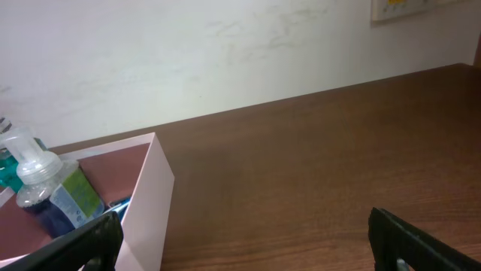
- How distant is the bottle @ [45, 184] from the gripper fingertips?
1: 292.7 cm
2: 29.8 cm
3: 136.7 cm
4: 63.8 cm
- 2
